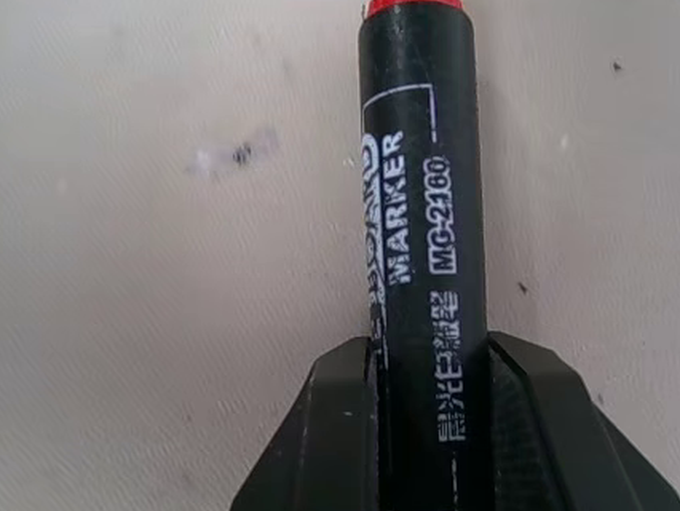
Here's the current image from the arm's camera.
Input: How far into the scene is the spot at pixel 131,251, counting from the camera? Report lengths in centimeters. Tell me briefly.
Output: 10.6 centimetres.
Input: Judging by depth only, is the spot at pixel 442,457 nearer to the viewer than the spot at pixel 591,213?
Output: Yep.
Input: I'd like to know the distance between the spot at pixel 182,398 and the spot at pixel 342,483. Report lengths in centimeters. Tell me briefly.
Output: Roughly 4.5 centimetres.
Input: Which is at a greater distance from the camera, the spot at pixel 458,396 or the spot at pixel 342,483? Tell me briefly.
Output: the spot at pixel 458,396
Input: camera to the spot at pixel 642,10 distance pls
Report lengths in centimeters. Tell me briefly.
Output: The camera is 11.5 centimetres from the spot at pixel 642,10.
Input: Measure the spot at pixel 591,213 to the spot at pixel 642,10, straight line. Report lengths in centimeters. Tell me briefly.
Output: Around 4.1 centimetres, point to point.
Input: Depth of the spot at pixel 182,398 from the viewer? Report lengths in centimeters. Tell me briefly.
Output: Somewhere near 9.9 centimetres.
